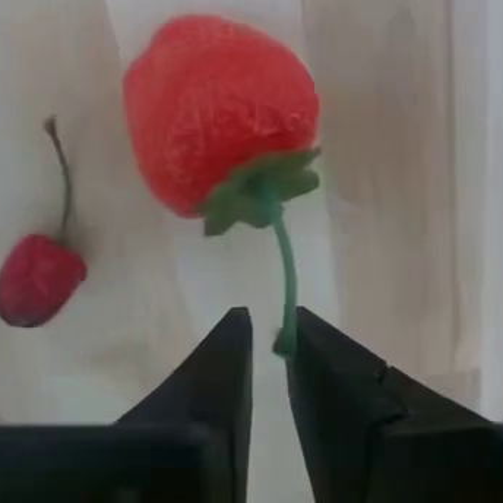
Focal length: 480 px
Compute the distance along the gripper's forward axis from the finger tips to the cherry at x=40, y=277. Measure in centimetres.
0.8 cm
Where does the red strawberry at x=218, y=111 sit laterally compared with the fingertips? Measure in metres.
left 0.011 m
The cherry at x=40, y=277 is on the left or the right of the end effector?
left
